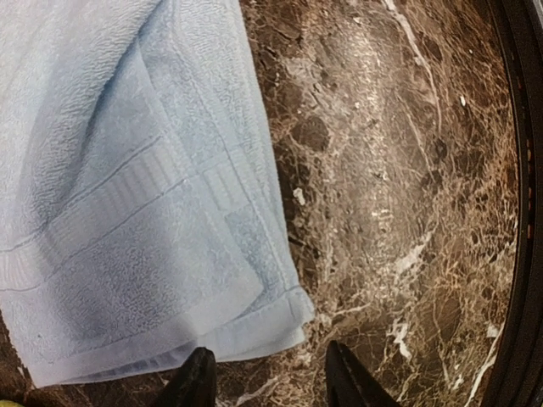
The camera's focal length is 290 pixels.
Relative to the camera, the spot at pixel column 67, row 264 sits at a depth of 4.1 inches.
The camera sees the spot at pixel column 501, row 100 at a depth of 4.9 inches.
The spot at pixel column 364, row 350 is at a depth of 5.4 inches.
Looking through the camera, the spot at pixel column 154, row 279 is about 4.4 inches away.
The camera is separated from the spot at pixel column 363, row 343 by 5.4 inches.
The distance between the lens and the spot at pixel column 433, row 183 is 5.1 inches.
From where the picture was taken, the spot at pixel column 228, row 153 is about 4.7 inches away.
